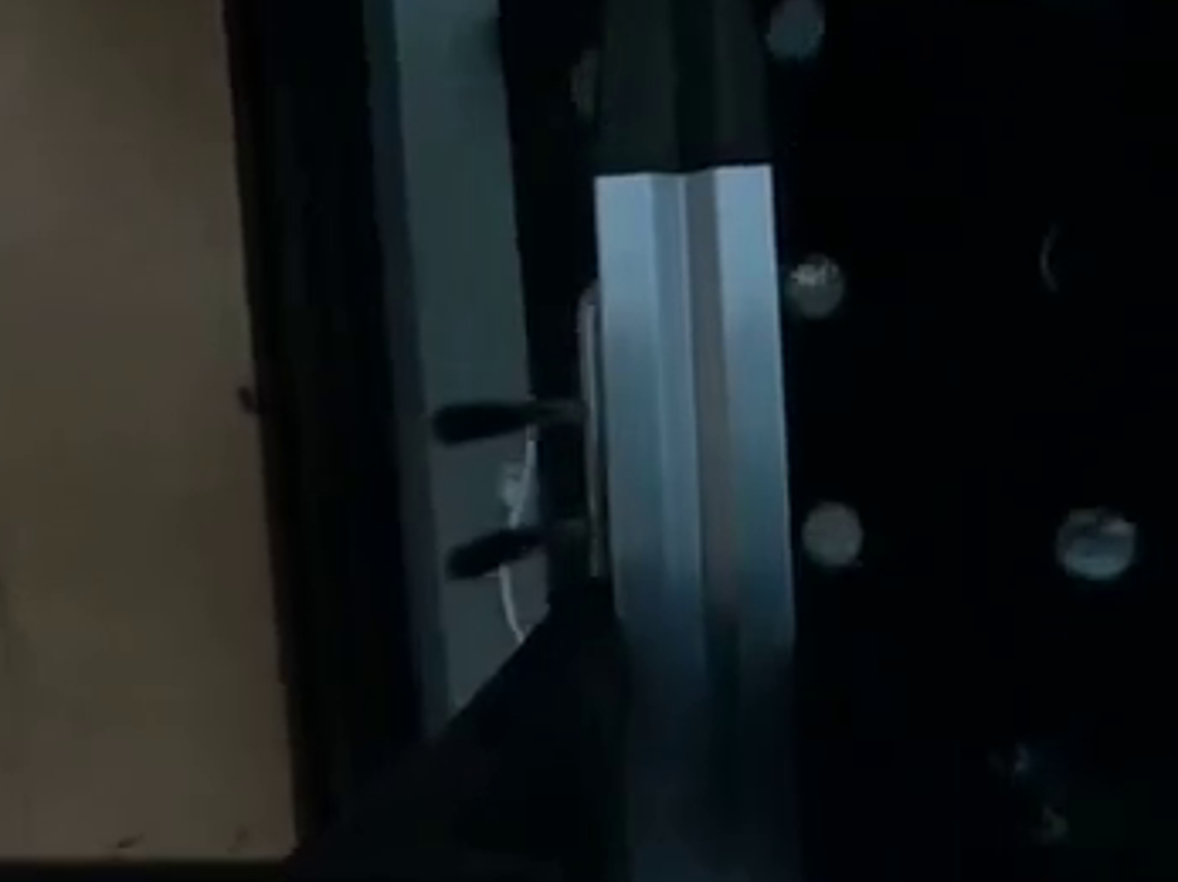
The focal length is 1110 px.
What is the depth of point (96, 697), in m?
0.161
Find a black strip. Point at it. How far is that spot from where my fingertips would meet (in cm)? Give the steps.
Where the fingertips would meet: pixel (696, 623), depth ≈ 10.9 cm
Black strip: pixel (314, 171), depth ≈ 18.1 cm
Ahead = object depth − fingertip depth = 18.1 − 10.9 = 7.2 cm
Right of the fingertips ≈ -5.5 cm
Down from the fingertips ≈ -6.1 cm
Straight-line distance = √(ahead² + right² + down²) = √(7.2² + (-5.5)² + (-6.1)²) = 10.9 cm
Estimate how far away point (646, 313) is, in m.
0.090
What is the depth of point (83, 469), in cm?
16.1
